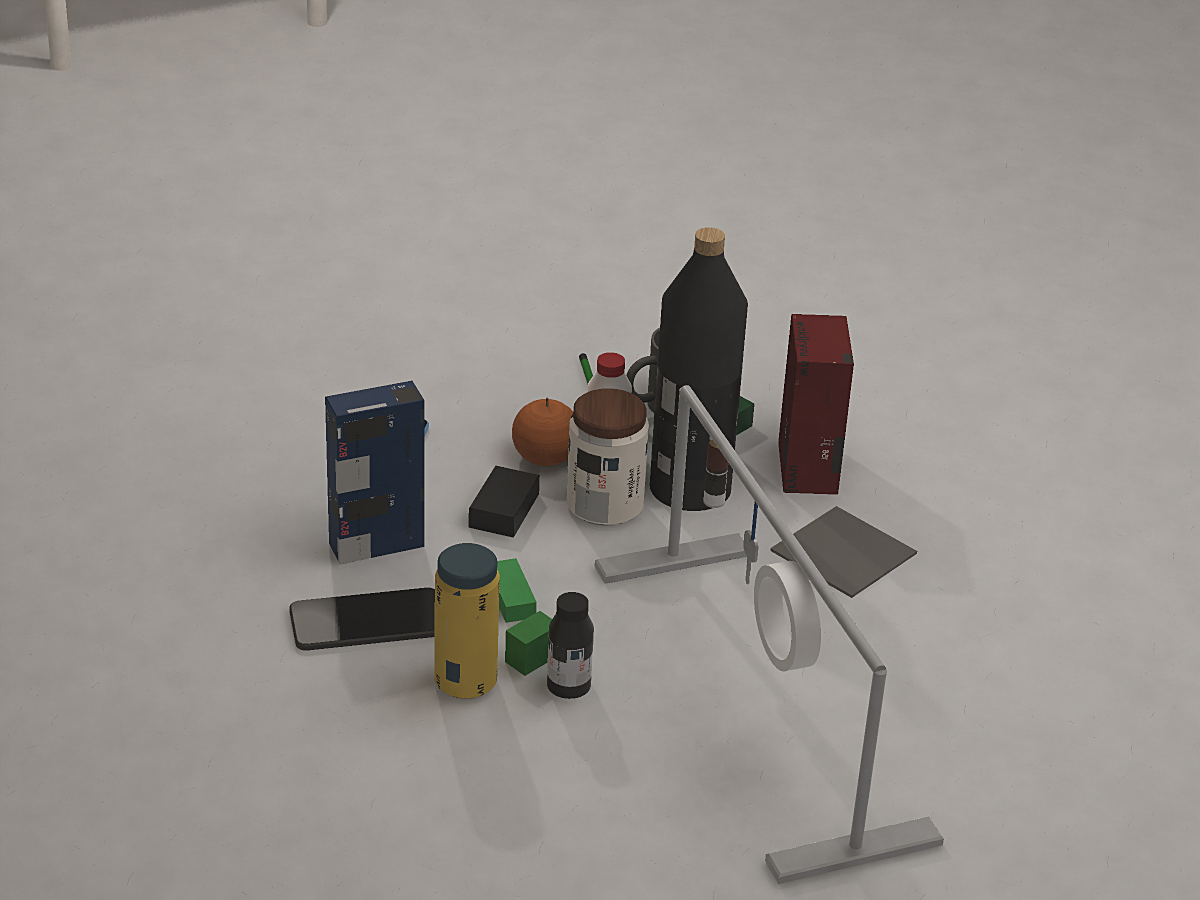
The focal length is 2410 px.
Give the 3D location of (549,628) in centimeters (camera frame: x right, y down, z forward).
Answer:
(-4.8, 16.8, 227.6)

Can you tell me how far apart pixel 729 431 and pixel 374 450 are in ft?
1.249

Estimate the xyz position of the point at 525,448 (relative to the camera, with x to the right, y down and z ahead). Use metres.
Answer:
(-0.080, -0.002, 2.583)

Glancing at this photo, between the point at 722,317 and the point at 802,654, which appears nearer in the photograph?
the point at 802,654

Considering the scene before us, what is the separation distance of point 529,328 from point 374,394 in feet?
1.599

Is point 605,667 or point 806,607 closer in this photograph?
point 806,607

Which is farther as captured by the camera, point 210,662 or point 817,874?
point 210,662

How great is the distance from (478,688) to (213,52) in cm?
144.2

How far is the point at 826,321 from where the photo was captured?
256.4 cm

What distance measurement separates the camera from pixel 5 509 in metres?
2.510

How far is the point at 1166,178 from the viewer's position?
3221mm

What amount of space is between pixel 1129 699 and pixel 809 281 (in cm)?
81.0

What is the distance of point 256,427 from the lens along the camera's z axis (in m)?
2.652

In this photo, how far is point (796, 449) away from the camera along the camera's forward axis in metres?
2.560

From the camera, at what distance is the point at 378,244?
9.811 feet

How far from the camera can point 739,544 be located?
249.4 cm

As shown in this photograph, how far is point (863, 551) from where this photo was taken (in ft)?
8.225
